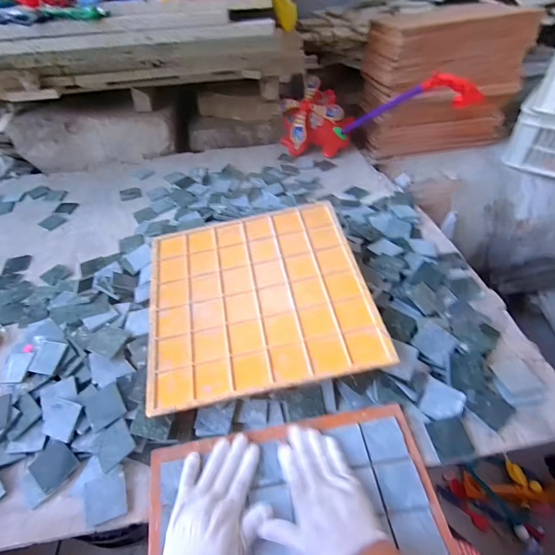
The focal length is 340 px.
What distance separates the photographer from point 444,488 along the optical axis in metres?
0.80

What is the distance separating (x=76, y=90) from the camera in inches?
37.35

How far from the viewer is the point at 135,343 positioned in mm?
520

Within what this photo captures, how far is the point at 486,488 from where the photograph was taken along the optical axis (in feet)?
2.54

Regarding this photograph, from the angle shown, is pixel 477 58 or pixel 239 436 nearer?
pixel 239 436

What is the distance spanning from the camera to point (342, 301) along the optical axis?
497mm

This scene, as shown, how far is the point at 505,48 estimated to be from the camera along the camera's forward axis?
2.854 ft

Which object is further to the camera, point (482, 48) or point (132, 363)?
point (482, 48)

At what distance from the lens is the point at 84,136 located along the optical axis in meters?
1.02

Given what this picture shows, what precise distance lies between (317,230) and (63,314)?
19.53 inches

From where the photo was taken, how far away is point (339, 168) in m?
0.98

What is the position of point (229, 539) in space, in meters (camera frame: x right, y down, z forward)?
(-0.051, 0.281, 0.343)

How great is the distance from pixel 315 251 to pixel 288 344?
6.82 inches

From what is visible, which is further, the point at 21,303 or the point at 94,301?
the point at 21,303

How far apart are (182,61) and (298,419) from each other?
956 mm

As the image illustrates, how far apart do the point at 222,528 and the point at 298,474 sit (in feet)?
0.33

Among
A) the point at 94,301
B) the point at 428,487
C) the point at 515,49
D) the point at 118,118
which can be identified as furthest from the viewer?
the point at 118,118

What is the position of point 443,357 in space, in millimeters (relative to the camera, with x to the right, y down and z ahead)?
(233, 115, 474)

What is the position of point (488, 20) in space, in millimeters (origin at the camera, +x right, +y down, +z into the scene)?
(508, -616, 867)

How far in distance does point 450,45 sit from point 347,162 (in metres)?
0.38

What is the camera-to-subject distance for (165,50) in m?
0.80

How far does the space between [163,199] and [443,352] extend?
754mm

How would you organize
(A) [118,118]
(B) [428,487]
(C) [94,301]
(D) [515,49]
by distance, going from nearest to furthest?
(B) [428,487] → (C) [94,301] → (D) [515,49] → (A) [118,118]
